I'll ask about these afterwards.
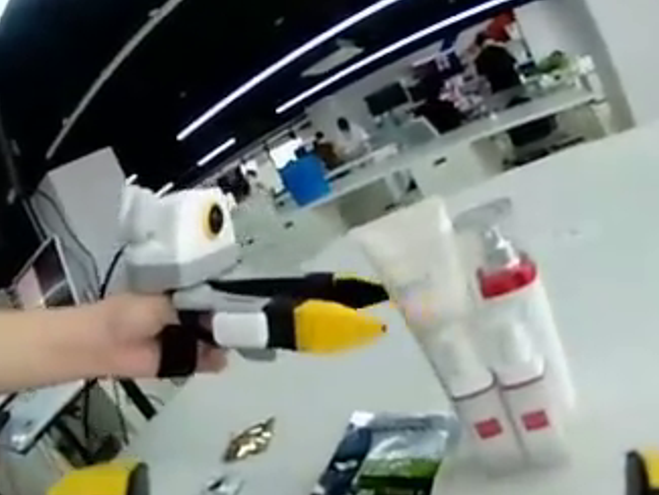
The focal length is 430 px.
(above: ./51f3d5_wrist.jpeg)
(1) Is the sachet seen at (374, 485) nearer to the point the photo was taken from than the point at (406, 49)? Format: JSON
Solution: {"result": true}
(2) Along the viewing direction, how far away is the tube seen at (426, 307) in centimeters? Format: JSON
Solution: {"result_cm": 25.7}
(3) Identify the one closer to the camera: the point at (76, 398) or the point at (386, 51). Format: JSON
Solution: {"result": "point at (76, 398)"}
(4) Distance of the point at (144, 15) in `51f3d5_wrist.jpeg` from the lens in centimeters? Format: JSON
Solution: {"result_cm": 271.2}
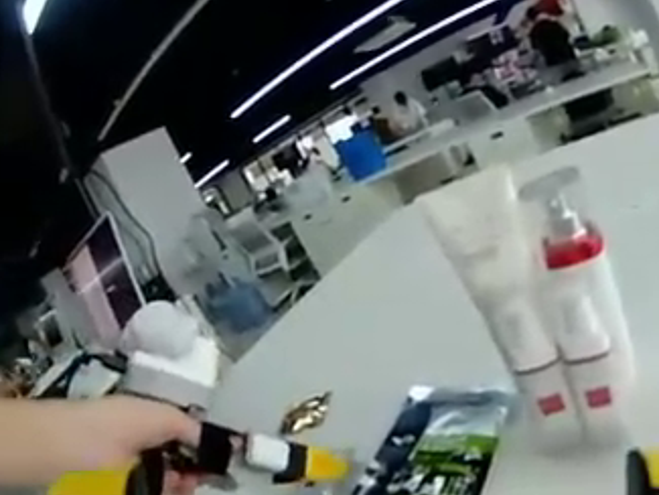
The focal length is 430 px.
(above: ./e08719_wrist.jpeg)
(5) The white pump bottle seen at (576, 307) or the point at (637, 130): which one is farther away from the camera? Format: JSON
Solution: {"result": "point at (637, 130)"}
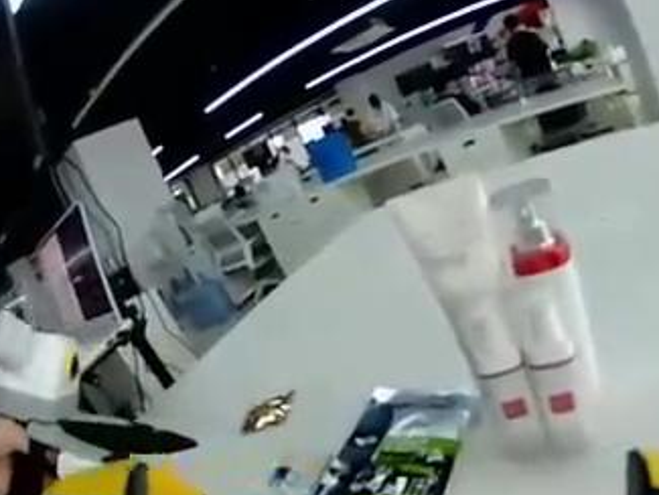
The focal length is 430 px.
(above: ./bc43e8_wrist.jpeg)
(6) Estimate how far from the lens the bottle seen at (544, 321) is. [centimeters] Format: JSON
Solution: {"result_cm": 20.4}
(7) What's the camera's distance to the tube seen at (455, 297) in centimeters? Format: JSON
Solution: {"result_cm": 25.4}
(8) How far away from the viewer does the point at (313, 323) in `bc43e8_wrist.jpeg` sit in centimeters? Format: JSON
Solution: {"result_cm": 67.1}
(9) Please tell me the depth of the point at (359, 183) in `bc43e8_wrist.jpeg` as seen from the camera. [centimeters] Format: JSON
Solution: {"result_cm": 313.5}
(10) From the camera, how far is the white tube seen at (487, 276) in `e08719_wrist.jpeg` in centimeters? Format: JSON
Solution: {"result_cm": 24.0}
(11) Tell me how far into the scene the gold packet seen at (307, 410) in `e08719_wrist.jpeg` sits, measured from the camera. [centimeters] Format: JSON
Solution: {"result_cm": 47.6}
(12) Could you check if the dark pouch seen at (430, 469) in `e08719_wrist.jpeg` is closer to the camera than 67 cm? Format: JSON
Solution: {"result": true}
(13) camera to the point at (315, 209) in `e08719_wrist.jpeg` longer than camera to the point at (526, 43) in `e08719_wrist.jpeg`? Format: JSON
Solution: {"result": false}
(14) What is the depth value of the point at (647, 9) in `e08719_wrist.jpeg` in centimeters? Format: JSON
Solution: {"result_cm": 171.6}
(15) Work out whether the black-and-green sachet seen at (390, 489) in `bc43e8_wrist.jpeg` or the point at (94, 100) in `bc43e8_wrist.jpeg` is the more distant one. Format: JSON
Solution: {"result": "point at (94, 100) in `bc43e8_wrist.jpeg`"}
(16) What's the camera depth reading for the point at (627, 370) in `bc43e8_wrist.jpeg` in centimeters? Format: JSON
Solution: {"result_cm": 25.3}
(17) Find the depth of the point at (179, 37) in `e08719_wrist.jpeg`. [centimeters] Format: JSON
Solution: {"result_cm": 335.5}
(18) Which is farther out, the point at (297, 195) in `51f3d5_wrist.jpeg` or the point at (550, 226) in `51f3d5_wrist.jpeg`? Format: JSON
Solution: {"result": "point at (297, 195) in `51f3d5_wrist.jpeg`"}
